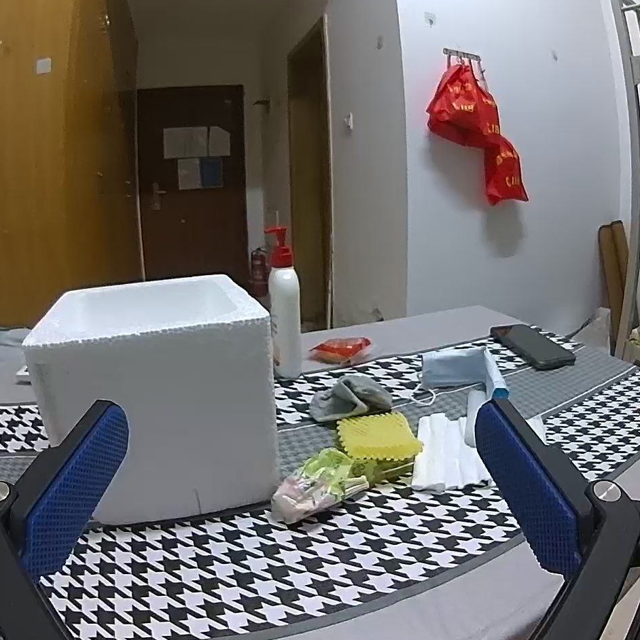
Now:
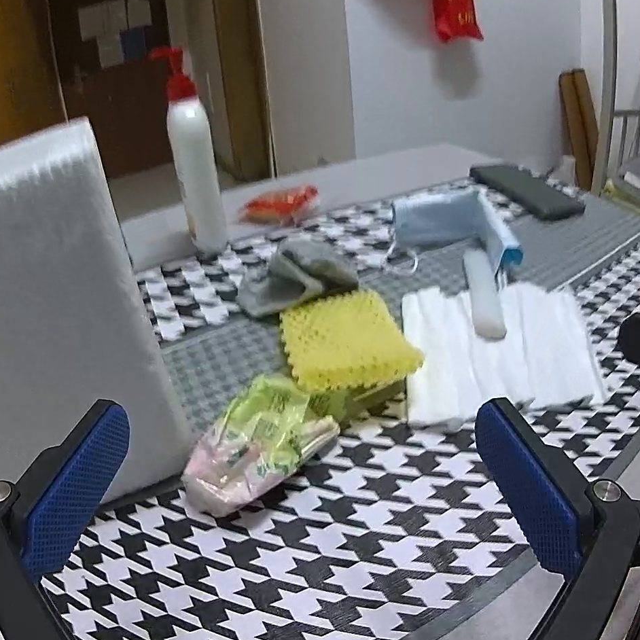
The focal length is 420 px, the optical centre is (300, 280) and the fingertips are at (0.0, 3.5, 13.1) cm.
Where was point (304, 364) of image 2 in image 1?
[352, 444]
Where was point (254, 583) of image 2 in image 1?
[308, 558]
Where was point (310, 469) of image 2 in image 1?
[347, 505]
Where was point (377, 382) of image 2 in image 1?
[396, 457]
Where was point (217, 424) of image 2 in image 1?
[298, 470]
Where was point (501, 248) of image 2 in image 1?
[492, 389]
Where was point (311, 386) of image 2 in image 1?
[355, 456]
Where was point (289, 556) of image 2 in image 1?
[330, 546]
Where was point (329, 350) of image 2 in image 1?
[369, 439]
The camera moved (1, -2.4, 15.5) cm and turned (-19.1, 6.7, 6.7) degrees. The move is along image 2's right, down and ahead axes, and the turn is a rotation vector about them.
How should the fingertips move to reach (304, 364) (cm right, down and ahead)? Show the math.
Same point in image 1: (352, 444)
Lens distortion: too large to triangulate
Estimated depth ≈ 21.1 cm
Right of the camera = (x - centre x) × depth / focal length = (304 - 300) × 21.1 / 420 = 0.2 cm
Down from the camera = (y - centre y) × depth / focal length = (364 - 280) × 21.1 / 420 = 4.2 cm
From the fingertips = (right, down, depth) - fingertips = (0.2, 4.2, 21.1) - (0.0, 3.5, 13.1) = (0.2, 0.7, 8.0) cm
Is that point where the fingertips would close? no
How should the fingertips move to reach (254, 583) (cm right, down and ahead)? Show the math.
Same point in image 1: (308, 558)
Lens distortion: noticeable, but triangulation still works here
Without the rotation = (308, 558) rotated by (19.1, -6.7, -6.7) degrees = (281, 388)
Shift in y = 388 - 583 = -195 px
Pixels from centre = 388 - 280 = 108 px
Depth = (focal length × move down - pixels from centre × move ahead) / shift = (420 × (-2.4) - 108 × 15.5) / (-195) = (-1008 - 1674) / (-195) = -2682 / (-195) = 13.8 cm
Right of the camera ≈ -1.9 cm
Down from the camera ≈ 12.4 cm
From the fingertips = (right, down, depth) - fingertips = (-1.9, 12.4, 13.8) - (0.0, 3.5, 13.1) = (-1.9, 8.9, 0.7) cm
Is that point where the fingertips would close? no
